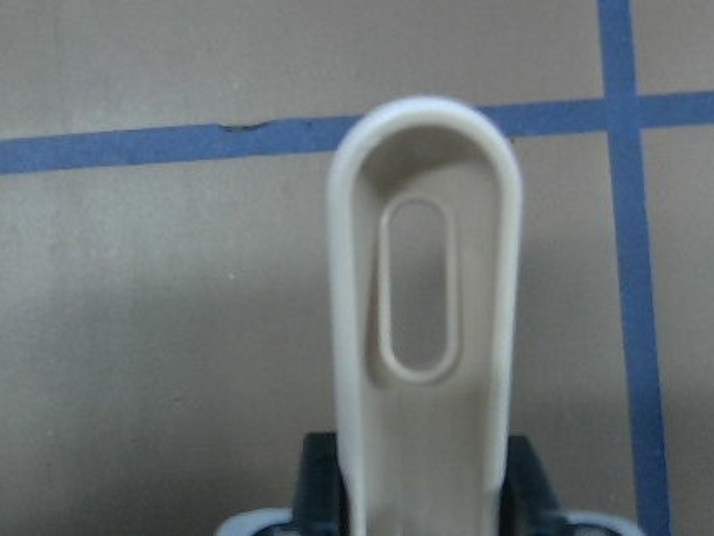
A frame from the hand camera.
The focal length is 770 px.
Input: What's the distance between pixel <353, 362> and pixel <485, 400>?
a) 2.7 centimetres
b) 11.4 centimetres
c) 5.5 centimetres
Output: a)
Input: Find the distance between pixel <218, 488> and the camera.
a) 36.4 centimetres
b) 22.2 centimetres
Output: b)
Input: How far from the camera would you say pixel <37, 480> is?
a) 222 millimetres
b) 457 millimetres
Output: a)
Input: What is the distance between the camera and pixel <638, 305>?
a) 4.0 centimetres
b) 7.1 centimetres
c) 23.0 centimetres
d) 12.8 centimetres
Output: c)
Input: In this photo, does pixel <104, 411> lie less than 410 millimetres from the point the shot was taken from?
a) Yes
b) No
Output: a)
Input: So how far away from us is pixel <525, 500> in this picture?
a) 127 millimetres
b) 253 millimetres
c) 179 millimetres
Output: a)
